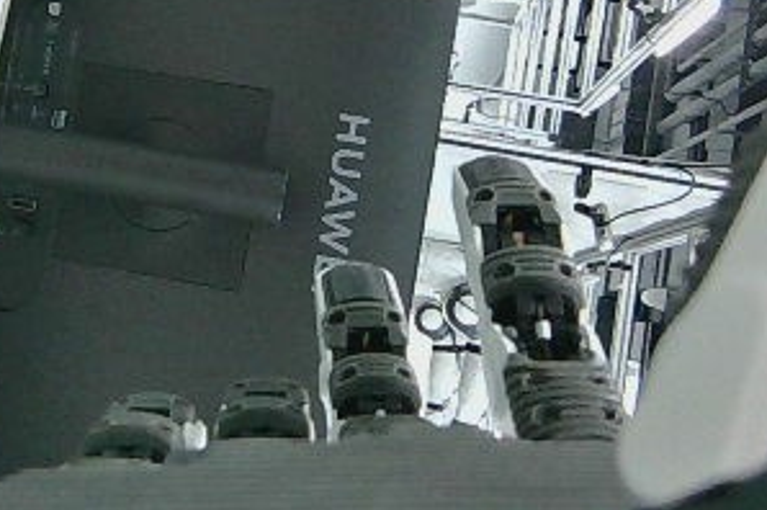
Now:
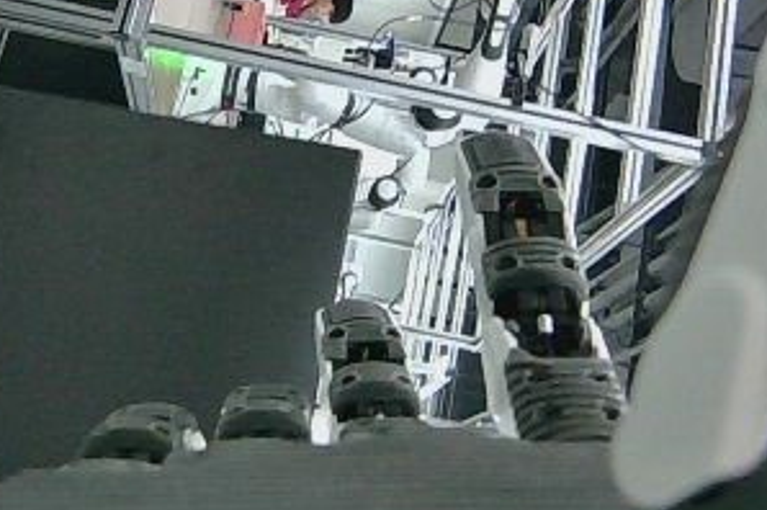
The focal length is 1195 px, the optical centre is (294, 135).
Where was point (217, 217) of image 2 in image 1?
out of view
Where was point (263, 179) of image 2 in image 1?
out of view
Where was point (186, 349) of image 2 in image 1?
out of view
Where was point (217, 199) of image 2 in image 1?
out of view
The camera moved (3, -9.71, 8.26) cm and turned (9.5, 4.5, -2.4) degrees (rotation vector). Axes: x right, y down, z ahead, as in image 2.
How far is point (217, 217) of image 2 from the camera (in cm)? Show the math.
Match in image 1: out of view, so can't triangulate
Depth: about 65.6 cm
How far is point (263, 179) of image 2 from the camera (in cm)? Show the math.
Match in image 1: out of view, so can't triangulate
Depth: about 66.0 cm
